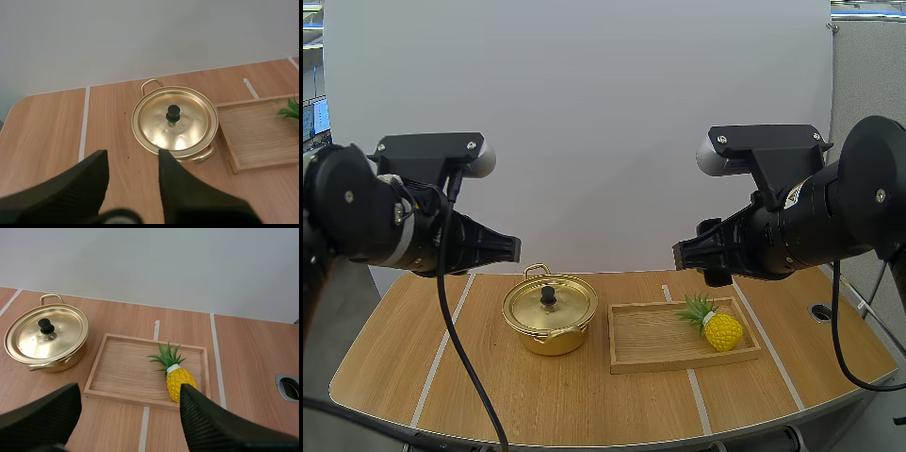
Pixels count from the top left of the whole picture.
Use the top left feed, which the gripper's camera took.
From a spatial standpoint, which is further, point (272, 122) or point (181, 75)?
point (181, 75)

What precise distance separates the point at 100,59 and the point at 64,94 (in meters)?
0.158

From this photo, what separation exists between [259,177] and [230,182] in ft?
0.190

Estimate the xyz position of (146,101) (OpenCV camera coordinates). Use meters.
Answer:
(-0.015, -0.022, 0.390)

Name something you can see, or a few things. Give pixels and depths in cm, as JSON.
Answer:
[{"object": "counter", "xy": [47, 131], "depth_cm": 44.7}]

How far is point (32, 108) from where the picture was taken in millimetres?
496

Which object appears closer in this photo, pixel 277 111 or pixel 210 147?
pixel 210 147

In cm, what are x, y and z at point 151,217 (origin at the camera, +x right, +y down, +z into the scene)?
(-0.2, 19.0, 32.3)

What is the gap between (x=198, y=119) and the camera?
1.167 ft

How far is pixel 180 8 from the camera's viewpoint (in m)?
0.384

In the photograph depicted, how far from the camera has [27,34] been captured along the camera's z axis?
15.20 inches

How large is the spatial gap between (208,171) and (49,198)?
350mm

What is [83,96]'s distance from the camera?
1.670 ft

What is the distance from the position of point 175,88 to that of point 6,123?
1.465ft

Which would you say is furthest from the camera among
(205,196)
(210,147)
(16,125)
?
(16,125)

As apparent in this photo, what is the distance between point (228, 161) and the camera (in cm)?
37.2

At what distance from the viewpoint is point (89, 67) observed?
47.8 cm

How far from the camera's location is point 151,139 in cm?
34.0
